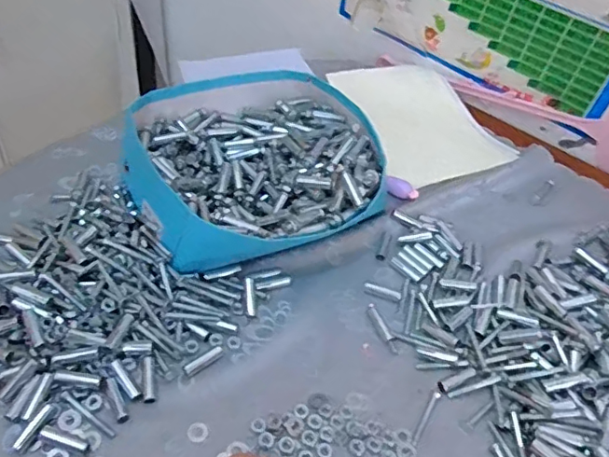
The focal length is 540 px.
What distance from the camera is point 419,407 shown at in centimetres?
50.1

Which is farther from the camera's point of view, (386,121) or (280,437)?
(386,121)

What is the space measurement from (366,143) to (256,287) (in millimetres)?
211

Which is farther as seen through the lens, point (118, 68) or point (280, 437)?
point (118, 68)

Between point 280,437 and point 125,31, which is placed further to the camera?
point 125,31

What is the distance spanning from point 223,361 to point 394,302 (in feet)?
0.62

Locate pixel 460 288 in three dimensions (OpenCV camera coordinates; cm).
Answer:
(16.6, 6.3, 59.3)

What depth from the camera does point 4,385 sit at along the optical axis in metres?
0.46

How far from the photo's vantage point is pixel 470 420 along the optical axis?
498mm

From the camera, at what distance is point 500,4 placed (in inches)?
30.16

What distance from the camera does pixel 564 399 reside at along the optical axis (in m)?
0.50

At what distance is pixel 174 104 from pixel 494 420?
0.49 metres

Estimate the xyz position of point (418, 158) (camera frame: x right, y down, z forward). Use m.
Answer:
(0.167, -0.106, 0.804)

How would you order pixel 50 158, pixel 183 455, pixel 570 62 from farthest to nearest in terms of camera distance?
1. pixel 570 62
2. pixel 50 158
3. pixel 183 455

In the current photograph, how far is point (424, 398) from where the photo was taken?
50.7 centimetres

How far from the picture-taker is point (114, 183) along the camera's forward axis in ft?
2.11

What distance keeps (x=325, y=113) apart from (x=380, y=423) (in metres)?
0.38

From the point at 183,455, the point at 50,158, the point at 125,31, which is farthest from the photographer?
the point at 125,31

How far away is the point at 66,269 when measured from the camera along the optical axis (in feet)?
1.70

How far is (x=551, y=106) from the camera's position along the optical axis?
0.81 metres

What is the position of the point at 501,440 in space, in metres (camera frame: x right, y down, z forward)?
(0.169, 0.182, 0.488)

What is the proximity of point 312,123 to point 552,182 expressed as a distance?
0.34 m

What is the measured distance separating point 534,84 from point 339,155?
38.1cm
